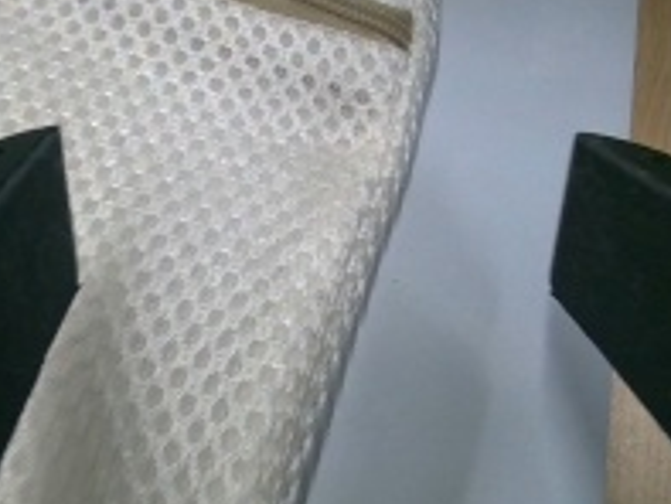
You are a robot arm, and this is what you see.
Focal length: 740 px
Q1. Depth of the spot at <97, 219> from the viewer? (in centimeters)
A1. 12.0 cm.

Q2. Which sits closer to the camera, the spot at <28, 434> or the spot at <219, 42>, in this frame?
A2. The spot at <28, 434>.

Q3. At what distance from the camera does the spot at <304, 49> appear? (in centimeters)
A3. 13.3 cm.

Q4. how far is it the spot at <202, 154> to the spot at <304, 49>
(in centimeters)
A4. 2.7 cm.

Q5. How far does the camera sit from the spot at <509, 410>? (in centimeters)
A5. 12.2 cm.

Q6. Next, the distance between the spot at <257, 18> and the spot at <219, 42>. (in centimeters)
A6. 0.8 cm.

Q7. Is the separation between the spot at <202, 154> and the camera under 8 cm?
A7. No.

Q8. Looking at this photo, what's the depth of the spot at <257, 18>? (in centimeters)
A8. 13.3 cm.

